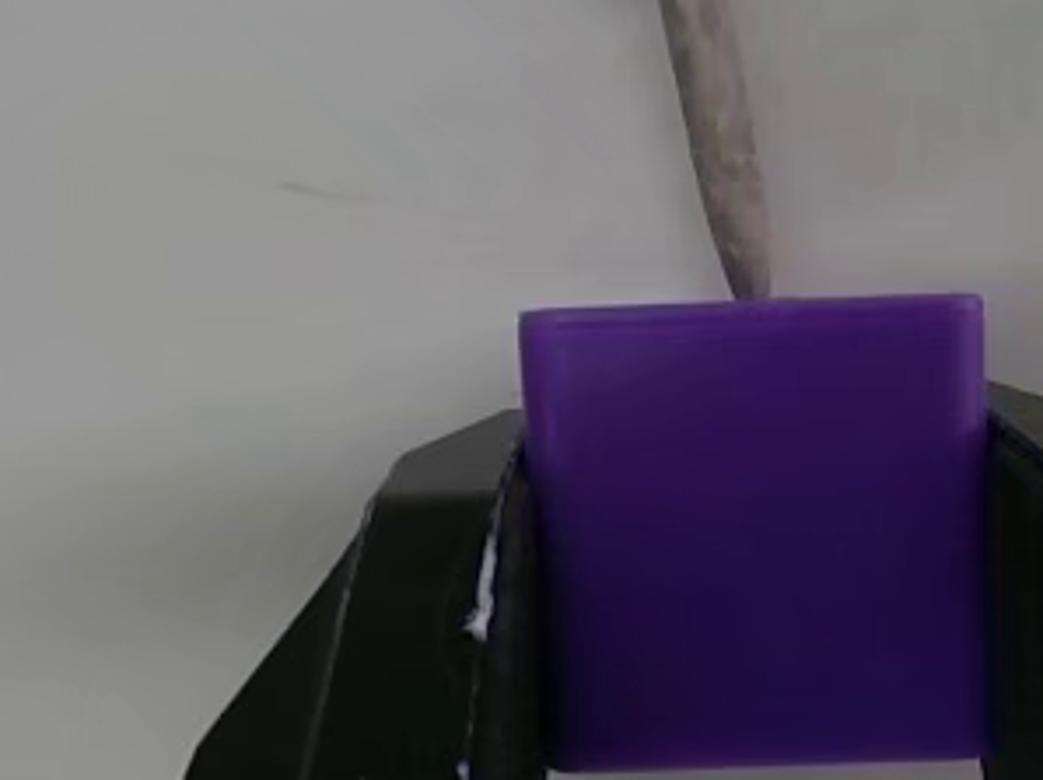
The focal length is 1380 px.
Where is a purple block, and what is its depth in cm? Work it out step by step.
Location: (757, 473)
Edge pixels: (751, 306), (766, 764)
Apparent size = √((766 - 751)² + (764 - 306)²) = 458 px
True size ≈ 2.8 cm
Depth = focal length × true size / apparent size = 1380 × 2.8 / 458 = 8.4 cm
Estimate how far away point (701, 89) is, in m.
0.103
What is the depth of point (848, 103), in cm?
11.7
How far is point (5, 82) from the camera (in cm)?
12.0
